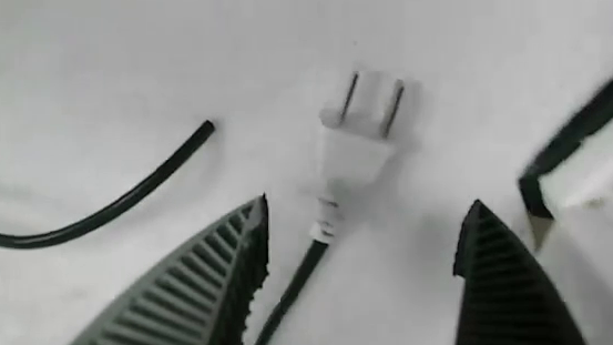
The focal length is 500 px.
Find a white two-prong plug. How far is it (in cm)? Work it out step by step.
Pixel: (356, 145)
Opposite edges: (321, 154), (384, 164)
Apparent span = √((384 - 321)² + (164 - 154)²) = 64 px
True span ≈ 1.9 cm
Depth = focal length × true span / apparent span = 500 × 1.9 / 64 = 14.8 cm
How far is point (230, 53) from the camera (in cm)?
13.9
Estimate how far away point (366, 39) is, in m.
0.134
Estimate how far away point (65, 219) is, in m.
0.167
